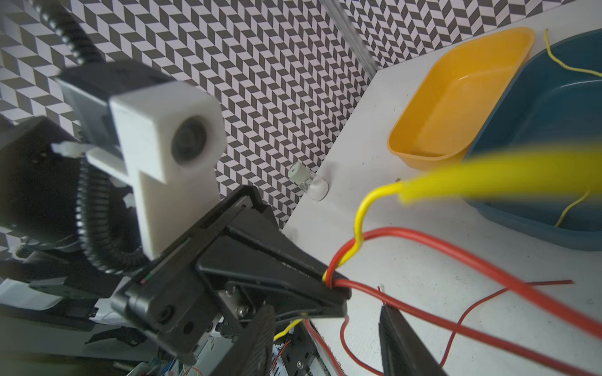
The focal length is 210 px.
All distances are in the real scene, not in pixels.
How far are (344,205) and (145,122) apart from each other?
0.513 meters

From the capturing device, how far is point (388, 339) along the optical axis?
8.3 cm

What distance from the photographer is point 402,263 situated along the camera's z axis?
377 mm

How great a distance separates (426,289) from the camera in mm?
327

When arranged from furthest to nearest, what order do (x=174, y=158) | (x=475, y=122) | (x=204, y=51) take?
(x=204, y=51)
(x=475, y=122)
(x=174, y=158)

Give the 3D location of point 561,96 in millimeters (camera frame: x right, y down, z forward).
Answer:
(345, -134, 298)

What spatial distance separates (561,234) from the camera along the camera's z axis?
0.208m

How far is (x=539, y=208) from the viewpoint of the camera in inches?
10.44

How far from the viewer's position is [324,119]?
2.506ft

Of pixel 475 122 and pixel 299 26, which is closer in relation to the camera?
pixel 475 122

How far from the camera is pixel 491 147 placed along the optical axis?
301 mm

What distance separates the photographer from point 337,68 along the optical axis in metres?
0.756

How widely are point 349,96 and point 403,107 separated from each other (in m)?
0.287

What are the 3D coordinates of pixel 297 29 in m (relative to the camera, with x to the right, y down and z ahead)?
(-0.071, -0.489, 0.659)

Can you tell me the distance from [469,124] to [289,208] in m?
0.554

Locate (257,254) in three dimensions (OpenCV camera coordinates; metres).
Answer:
(-0.036, 0.032, 0.120)

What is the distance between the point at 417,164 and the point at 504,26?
37.5 centimetres

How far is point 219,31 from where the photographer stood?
55.8cm

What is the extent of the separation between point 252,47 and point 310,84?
0.666 feet

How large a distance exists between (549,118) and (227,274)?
43.9cm

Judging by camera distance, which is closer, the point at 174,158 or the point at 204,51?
the point at 174,158

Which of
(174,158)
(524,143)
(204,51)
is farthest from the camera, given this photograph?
(204,51)

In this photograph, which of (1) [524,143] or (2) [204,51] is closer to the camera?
(1) [524,143]
